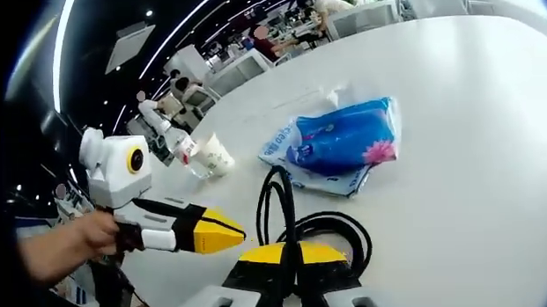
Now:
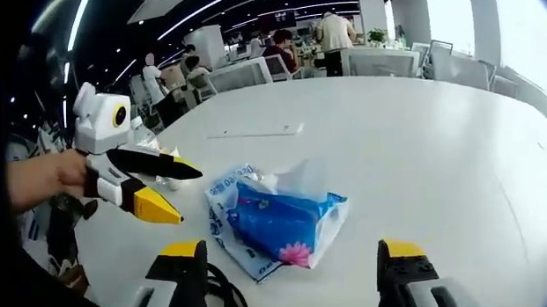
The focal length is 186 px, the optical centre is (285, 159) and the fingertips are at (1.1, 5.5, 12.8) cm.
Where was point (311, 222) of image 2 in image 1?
[382, 117]
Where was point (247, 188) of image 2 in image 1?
[310, 119]
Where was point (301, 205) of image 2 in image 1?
[366, 108]
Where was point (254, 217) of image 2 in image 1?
[326, 140]
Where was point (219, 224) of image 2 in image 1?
[288, 173]
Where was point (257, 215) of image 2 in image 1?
[329, 137]
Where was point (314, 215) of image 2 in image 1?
[381, 111]
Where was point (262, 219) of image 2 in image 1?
[336, 137]
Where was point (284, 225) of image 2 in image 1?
[358, 132]
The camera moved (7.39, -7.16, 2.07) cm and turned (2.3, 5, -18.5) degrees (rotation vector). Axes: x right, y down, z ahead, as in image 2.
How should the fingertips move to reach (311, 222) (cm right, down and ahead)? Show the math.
Match in image 1: (382, 117)
Lens distortion: too large to triangulate
Depth ≈ 17.6 cm
Right of the camera ≈ 2.6 cm
Down from the camera ≈ 6.3 cm
From the fingertips = (right, down, depth) − fingertips = (2.6, 6.3, 17.6) − (1.1, 5.5, 12.8) = (1.5, 0.8, 4.8) cm
Would closing now pinch that exact spot? no
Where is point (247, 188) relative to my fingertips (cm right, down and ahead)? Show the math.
Match in image 1: (310, 119)
Lens distortion: small
Without the rotation = (310, 119) rotated by (-2.3, -5, 18.5) degrees = (304, 134)
Shift in x = 304 − 247 = 57 px
Pixels from centre = 304 − 285 = 19 px
Depth = (focal length × move right − pixels from centre × move ahead) ÷ shift = (186 × 7.39 − 19 × 2.07) ÷ 57 = (1374.54 − 39.33) ÷ 57 = 1335.21 ÷ 57 = 23.4 cm
Right of the camera ≈ -5.0 cm
Down from the camera ≈ 3.8 cm
From the fingertips = (right, down, depth) − fingertips = (-5.0, 3.8, 23.4) − (1.1, 5.5, 12.8) = (-6.1, -1.7, 10.6) cm
Would closing now pinch that exact spot? no
